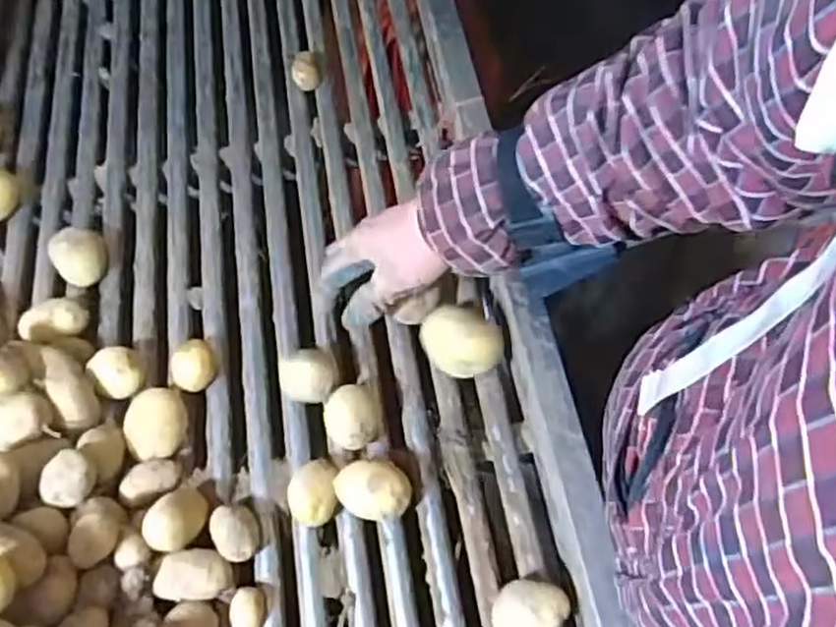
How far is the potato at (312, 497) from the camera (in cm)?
53.7
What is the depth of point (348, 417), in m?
0.539
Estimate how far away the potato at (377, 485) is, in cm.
53.1
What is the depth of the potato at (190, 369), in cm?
59.4
